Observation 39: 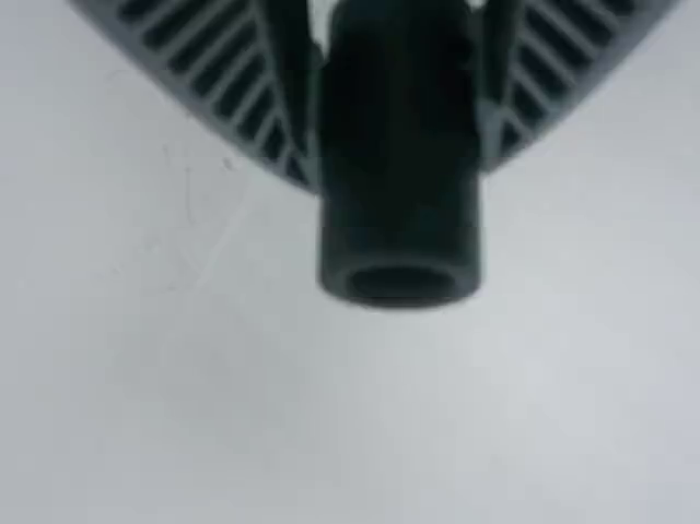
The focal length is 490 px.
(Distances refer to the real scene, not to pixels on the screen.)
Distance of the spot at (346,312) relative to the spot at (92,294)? Approximately 3.7 in.
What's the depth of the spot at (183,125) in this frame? Approximately 7.8 in.
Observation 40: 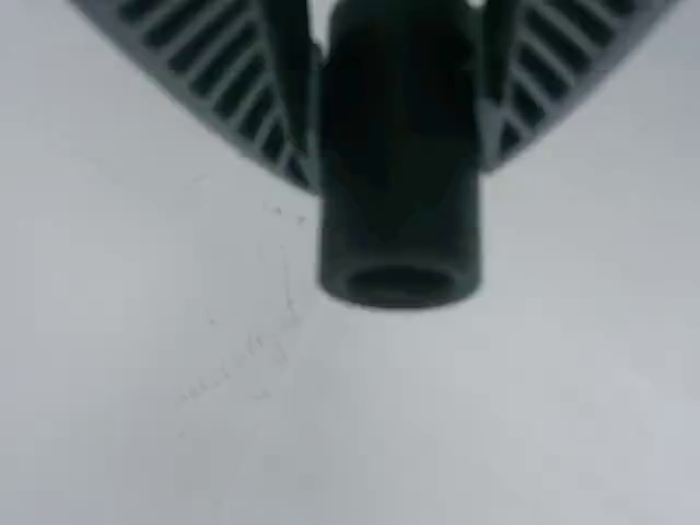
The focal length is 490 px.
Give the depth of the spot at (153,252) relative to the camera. Approximately 7.5 in.
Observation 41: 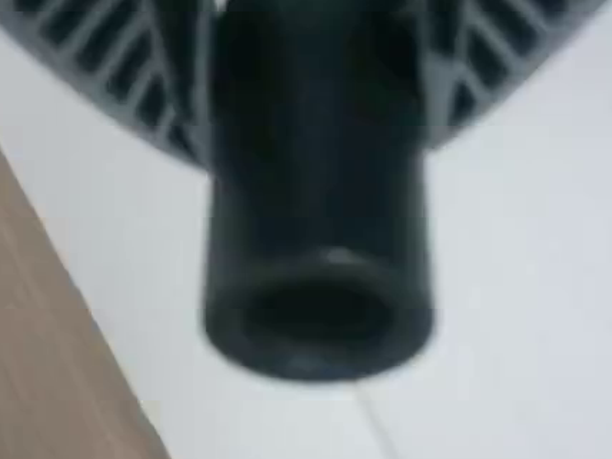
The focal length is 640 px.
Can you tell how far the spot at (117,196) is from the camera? Approximately 9.6 in.
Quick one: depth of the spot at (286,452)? Approximately 10.5 in.
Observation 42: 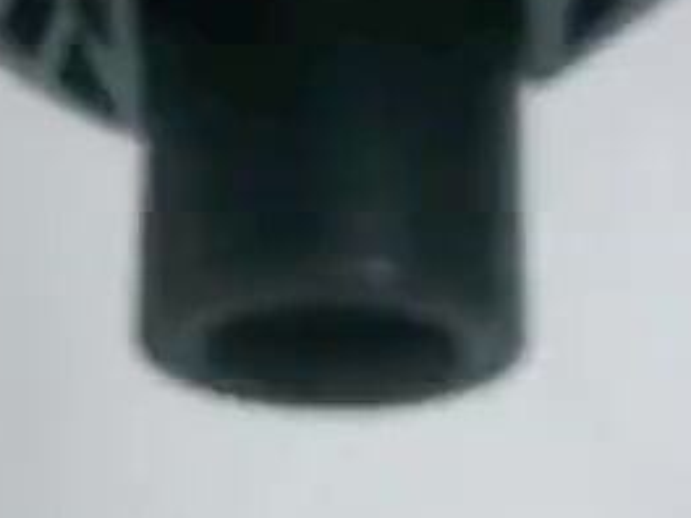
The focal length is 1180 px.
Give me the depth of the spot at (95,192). Approximately 8.0 in.
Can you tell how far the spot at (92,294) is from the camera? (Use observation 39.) Approximately 7.1 in.
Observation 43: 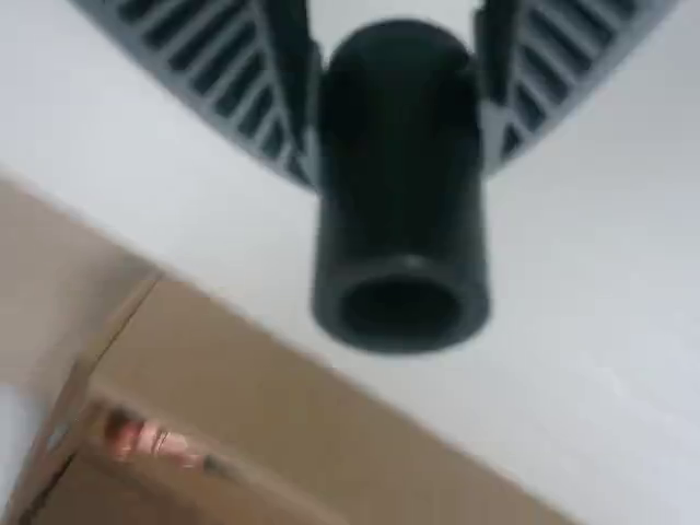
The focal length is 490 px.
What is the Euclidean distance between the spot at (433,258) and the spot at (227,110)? Approximately 1.3 in.
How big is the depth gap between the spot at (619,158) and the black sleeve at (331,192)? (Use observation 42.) Approximately 5.9 in.
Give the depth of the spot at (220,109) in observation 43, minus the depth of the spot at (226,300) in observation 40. -5.2 in.
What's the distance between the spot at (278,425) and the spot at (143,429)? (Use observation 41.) Approximately 2.2 in.
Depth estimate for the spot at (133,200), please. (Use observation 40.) Approximately 7.5 in.
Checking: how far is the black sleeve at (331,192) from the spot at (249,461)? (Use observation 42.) Approximately 6.0 in.
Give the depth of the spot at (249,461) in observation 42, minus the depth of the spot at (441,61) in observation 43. 5.6 in.
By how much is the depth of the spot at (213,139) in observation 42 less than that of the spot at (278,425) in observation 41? 7.5 in.
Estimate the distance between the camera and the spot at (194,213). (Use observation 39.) Approximately 7.6 in.
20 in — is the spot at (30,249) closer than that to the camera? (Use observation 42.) Yes.
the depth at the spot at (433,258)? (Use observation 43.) Approximately 2.5 in.
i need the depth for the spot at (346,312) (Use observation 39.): Approximately 7.9 in.
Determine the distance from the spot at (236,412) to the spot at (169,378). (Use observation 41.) Approximately 1.2 in.
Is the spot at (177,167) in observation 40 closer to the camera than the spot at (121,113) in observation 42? No.
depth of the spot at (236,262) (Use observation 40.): Approximately 7.8 in.
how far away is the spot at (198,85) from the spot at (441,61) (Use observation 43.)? Approximately 1.4 in.
